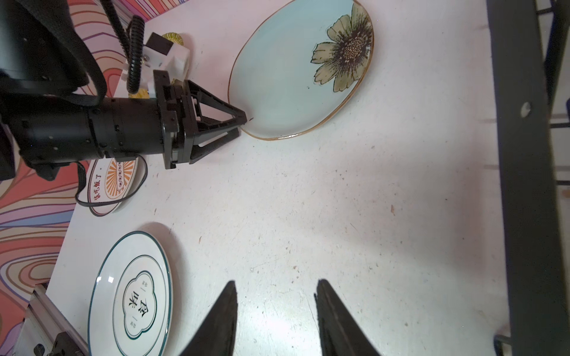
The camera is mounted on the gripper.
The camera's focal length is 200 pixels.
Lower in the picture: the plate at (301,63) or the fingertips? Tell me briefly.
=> The fingertips are lower in the picture.
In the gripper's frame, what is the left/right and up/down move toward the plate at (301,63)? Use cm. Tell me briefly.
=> Go 3.0 cm right and 9.7 cm up.
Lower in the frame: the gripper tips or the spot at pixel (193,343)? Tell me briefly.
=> In the frame, the spot at pixel (193,343) appears lower than the gripper tips.
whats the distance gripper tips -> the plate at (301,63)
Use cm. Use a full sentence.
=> The Euclidean distance from the gripper fingertips to the plate at (301,63) is 27.5 cm.
